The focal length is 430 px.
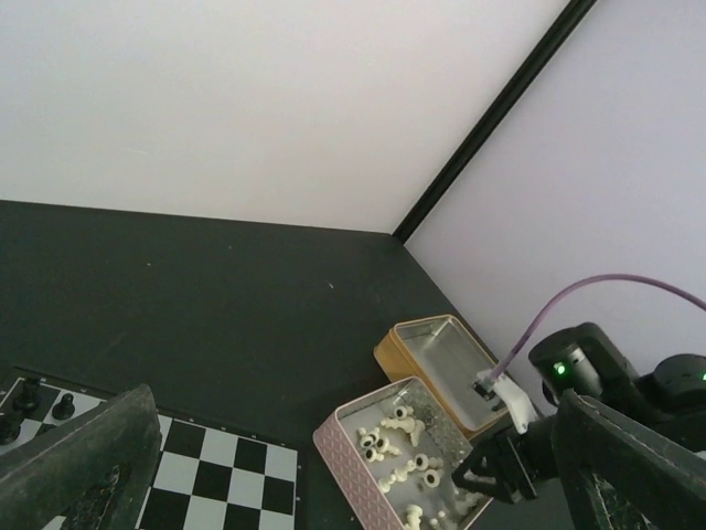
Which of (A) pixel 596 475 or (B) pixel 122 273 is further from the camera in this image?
(B) pixel 122 273

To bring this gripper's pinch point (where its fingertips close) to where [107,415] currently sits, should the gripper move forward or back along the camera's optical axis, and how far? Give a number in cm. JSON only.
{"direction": "back", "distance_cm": 1.8}

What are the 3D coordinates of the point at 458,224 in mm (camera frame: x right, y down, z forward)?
(232, -96, 974)

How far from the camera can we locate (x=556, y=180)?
0.83 m

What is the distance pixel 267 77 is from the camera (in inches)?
23.08

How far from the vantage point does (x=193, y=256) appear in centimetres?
59.8

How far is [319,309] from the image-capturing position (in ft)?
2.18

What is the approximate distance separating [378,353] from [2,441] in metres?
0.44

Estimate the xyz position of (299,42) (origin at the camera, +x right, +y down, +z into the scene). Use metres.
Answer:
(-0.074, -0.299, 0.573)

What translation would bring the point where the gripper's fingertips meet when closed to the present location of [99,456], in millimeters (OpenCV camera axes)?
(-45, 0, -21)

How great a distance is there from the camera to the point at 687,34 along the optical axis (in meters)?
0.69

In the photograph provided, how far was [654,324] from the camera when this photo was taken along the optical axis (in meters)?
0.72

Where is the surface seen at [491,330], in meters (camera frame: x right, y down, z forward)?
(0.289, 0.134, 0.918)

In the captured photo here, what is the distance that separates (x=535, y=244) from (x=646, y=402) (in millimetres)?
524

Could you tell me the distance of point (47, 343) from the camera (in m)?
0.40

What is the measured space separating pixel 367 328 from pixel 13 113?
52.4 cm

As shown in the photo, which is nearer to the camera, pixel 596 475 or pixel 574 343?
pixel 596 475

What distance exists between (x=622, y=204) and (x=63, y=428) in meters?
0.87

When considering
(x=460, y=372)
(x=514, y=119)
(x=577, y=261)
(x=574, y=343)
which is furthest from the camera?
(x=514, y=119)

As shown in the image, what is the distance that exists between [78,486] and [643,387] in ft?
1.49

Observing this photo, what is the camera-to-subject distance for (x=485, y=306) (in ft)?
3.04

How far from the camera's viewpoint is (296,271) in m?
0.70

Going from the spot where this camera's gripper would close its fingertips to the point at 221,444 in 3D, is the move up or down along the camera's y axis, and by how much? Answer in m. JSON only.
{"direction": "down", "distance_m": 0.133}

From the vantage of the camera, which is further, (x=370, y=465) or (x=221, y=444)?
(x=370, y=465)

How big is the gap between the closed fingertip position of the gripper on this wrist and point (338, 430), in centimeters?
38.8

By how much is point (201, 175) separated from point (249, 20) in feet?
0.75

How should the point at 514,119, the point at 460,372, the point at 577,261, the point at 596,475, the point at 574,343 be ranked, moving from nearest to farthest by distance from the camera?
1. the point at 596,475
2. the point at 574,343
3. the point at 460,372
4. the point at 577,261
5. the point at 514,119
